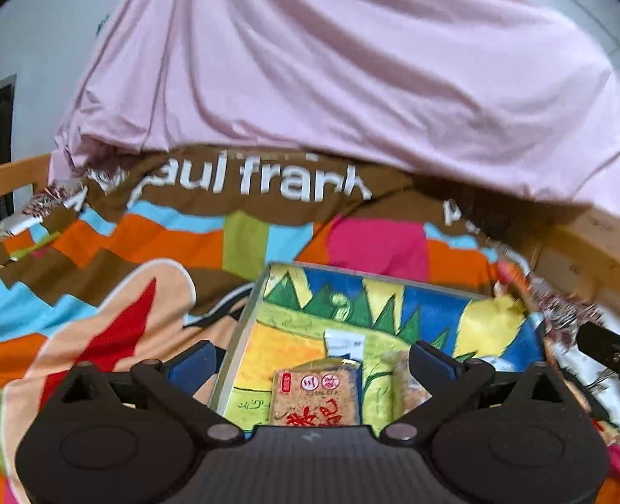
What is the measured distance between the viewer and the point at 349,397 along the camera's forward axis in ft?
0.753

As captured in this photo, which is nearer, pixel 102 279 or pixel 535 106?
pixel 102 279

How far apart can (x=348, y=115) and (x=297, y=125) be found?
0.298ft

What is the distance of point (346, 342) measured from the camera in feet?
1.005

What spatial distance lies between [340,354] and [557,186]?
503 millimetres

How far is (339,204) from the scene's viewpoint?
0.410 m

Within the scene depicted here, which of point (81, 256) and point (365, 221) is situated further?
point (365, 221)

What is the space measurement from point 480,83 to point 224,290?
0.523m

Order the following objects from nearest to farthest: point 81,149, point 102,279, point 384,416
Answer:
point 384,416 → point 102,279 → point 81,149

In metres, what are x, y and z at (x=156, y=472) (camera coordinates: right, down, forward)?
(-0.029, 0.040, 0.040)

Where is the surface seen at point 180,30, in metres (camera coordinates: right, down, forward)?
(-0.318, -0.550, 0.547)

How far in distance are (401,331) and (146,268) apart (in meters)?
0.299

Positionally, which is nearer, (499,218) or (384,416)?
(384,416)

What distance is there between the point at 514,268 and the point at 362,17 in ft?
1.781

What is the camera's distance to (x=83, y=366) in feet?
0.246

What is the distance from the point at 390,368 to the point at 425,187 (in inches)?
14.39

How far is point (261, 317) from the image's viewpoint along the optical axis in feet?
1.062

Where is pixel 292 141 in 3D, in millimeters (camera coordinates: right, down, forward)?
(-29, -189, 495)

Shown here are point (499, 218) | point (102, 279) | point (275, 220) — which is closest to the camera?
point (102, 279)

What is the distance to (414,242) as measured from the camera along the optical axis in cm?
40.3

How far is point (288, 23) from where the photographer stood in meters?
0.498

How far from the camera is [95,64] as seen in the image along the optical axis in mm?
469

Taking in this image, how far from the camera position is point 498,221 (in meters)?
0.644
